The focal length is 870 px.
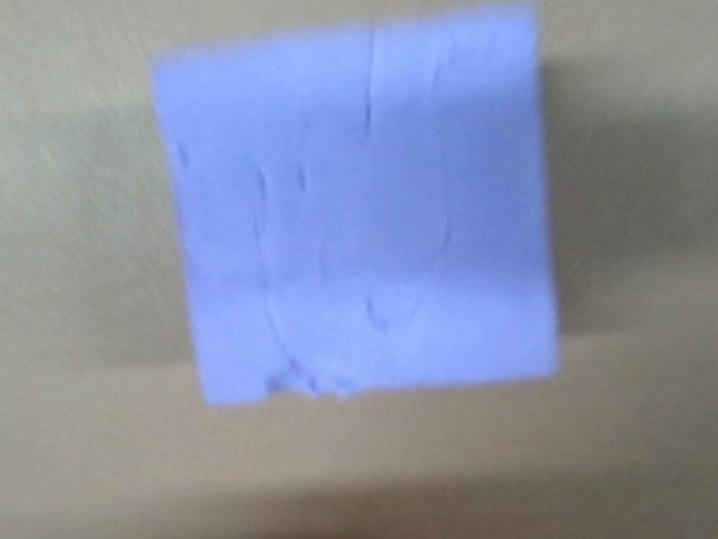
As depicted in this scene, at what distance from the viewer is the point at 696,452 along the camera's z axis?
205mm

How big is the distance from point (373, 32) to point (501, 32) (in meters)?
0.02

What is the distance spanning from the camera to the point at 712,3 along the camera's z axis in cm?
19.3

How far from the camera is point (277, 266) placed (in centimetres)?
14.3

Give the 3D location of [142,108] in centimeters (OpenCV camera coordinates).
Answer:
(-4.9, -3.6, 20.2)

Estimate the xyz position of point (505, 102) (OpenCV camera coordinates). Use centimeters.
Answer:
(2.3, -2.6, 14.0)

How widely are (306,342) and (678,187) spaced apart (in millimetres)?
101

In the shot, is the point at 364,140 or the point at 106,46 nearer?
the point at 364,140

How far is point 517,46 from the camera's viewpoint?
14.0 cm

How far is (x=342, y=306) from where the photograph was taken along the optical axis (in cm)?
14.3

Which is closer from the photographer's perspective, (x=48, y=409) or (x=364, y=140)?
(x=364, y=140)

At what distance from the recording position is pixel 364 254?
14.3 centimetres

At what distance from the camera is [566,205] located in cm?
20.0

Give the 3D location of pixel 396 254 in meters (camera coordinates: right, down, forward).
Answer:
(0.006, -0.002, 0.143)

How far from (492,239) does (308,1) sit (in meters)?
0.08

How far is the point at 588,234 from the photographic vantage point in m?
0.20

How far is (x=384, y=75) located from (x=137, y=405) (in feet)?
0.36

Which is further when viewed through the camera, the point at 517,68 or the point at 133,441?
the point at 133,441

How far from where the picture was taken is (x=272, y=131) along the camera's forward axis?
142 mm

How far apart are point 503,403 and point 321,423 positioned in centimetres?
4.4
